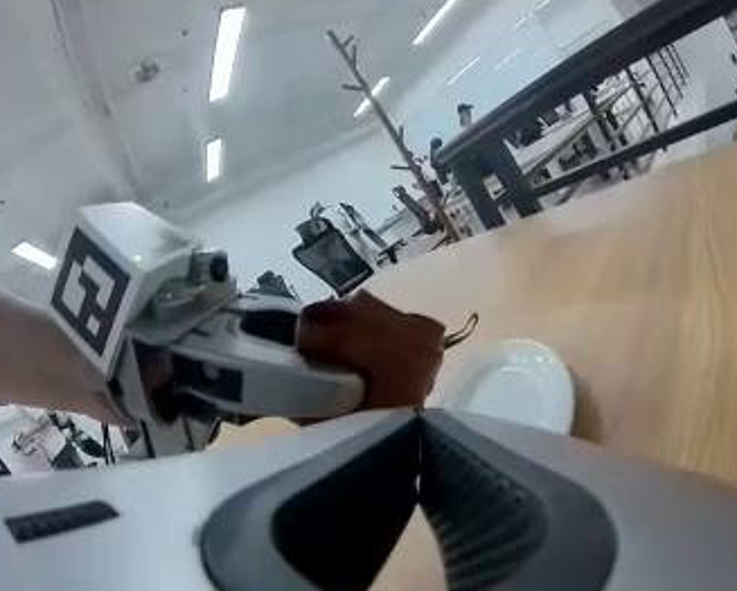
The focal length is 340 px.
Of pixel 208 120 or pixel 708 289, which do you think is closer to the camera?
pixel 708 289

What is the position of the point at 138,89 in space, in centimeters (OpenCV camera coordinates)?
(-241.7, -199.8, 280.1)

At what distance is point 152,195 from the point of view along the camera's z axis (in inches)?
183.93

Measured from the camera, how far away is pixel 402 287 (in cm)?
83.6

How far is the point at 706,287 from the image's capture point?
0.203 meters

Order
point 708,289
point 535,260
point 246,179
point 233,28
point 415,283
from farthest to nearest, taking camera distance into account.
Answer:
point 246,179 → point 233,28 → point 415,283 → point 535,260 → point 708,289

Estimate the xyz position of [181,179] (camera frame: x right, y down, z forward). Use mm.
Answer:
(-2951, -1722, 4841)

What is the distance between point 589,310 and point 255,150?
18.681 feet

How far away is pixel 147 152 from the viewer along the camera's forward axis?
3837 mm

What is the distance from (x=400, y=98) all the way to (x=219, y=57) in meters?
3.359

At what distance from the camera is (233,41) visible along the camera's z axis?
2113mm

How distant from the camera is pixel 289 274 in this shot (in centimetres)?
531.6

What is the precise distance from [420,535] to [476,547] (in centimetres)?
16.0

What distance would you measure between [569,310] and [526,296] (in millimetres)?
84

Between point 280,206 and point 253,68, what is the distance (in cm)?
215.6

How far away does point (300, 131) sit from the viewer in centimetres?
514.3

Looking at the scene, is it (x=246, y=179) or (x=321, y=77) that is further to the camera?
(x=246, y=179)

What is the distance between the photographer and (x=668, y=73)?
275.0 cm

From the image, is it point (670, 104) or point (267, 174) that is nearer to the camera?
point (670, 104)

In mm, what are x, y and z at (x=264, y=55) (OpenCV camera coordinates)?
(-1302, -2768, 3385)

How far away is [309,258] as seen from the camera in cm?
223.0

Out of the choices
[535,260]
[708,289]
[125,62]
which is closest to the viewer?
[708,289]

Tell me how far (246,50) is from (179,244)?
13.790 ft
